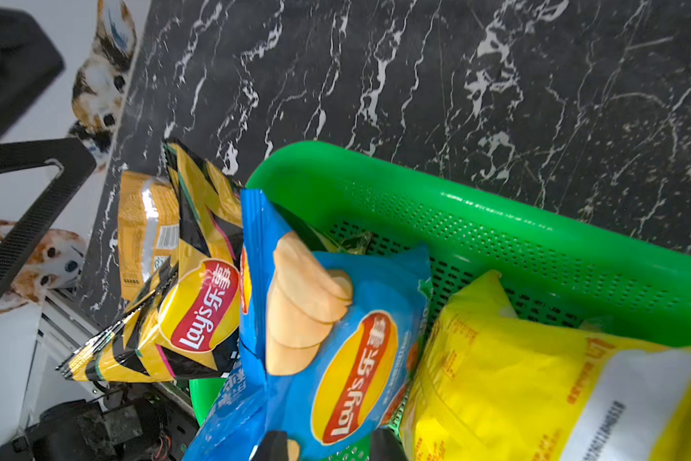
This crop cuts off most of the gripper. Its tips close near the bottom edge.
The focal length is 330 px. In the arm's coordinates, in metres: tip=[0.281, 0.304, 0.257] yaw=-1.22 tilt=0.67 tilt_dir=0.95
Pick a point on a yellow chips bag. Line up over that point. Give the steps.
Yellow chips bag: pixel (560, 426)
Where the gripper would land: (424, 344)
Gap right in the image ≈ 0.066 m
Gap up in the image ≈ -0.006 m
Image right, in the arm's axes = (cos(yaw), sin(yaw)) = (cos(-1.22), sin(-1.22)) = (0.344, -0.939)
Image up, in the arm's axes = (-sin(yaw), cos(yaw)) = (0.939, 0.344)
Move = gap right × image right + gap up × image up = 0.066 × (0.344, -0.939) + (-0.006) × (0.939, 0.344) = (0.017, -0.064) m
Goal = tip + move = (0.281, 0.304) + (0.017, -0.064) = (0.298, 0.240) m
Distance to move = √(0.017² + (-0.064)²) = 0.066 m
Lined up before the move (within 0.02 m)? 0.066 ≥ 0.02, so no
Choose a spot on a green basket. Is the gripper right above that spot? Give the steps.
Green basket: pixel (577, 271)
Where the gripper would land: (424, 344)
Gap right in the image ≈ 0.100 m
Gap up in the image ≈ 0.052 m
Image right, in the arm's axes = (cos(yaw), sin(yaw)) = (cos(-1.22), sin(-1.22)) = (0.344, -0.939)
Image up, in the arm's axes = (-sin(yaw), cos(yaw)) = (0.939, 0.344)
Move = gap right × image right + gap up × image up = 0.100 × (0.344, -0.939) + 0.052 × (0.939, 0.344) = (0.083, -0.076) m
Goal = tip + move = (0.281, 0.304) + (0.083, -0.076) = (0.364, 0.228) m
Distance to move = √(0.083² + (-0.076)²) = 0.113 m
Lined up (within 0.02 m)? 0.113 ≥ 0.02, so no
